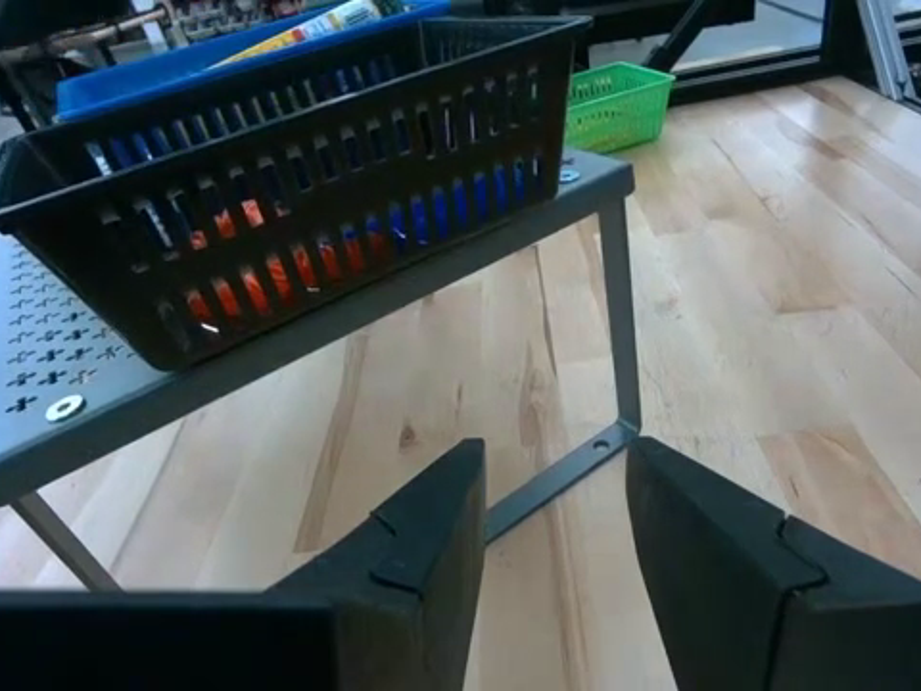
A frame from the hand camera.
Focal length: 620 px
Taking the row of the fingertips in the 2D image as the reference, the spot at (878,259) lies above it.
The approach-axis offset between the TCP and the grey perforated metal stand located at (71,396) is 2 in.
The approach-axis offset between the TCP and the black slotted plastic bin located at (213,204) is 2 in.
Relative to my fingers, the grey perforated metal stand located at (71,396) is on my left.
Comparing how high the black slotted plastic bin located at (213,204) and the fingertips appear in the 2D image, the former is higher.
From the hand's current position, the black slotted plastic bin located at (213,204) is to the left.
